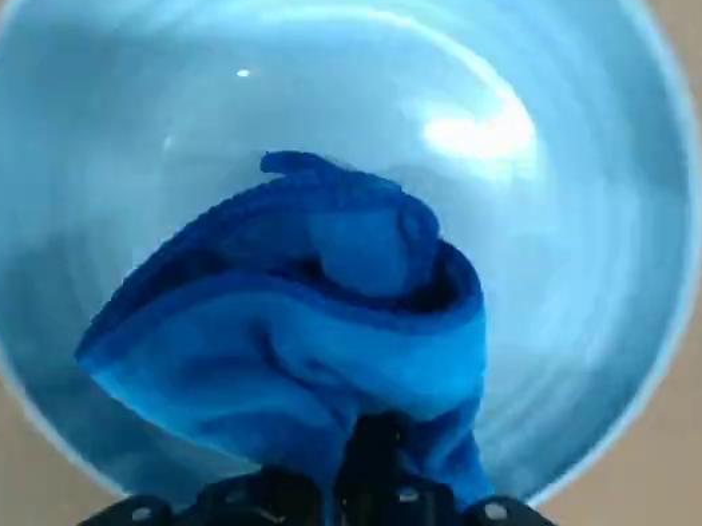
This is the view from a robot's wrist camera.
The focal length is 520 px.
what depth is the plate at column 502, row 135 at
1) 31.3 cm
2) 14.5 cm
2

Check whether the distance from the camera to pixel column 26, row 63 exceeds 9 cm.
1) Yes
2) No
1

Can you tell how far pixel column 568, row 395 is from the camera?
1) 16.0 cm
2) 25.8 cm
1

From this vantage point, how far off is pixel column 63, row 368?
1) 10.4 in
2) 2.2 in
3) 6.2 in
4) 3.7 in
3

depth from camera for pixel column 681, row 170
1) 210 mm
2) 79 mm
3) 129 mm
3

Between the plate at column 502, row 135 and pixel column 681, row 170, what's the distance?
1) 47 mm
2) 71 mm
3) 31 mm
1

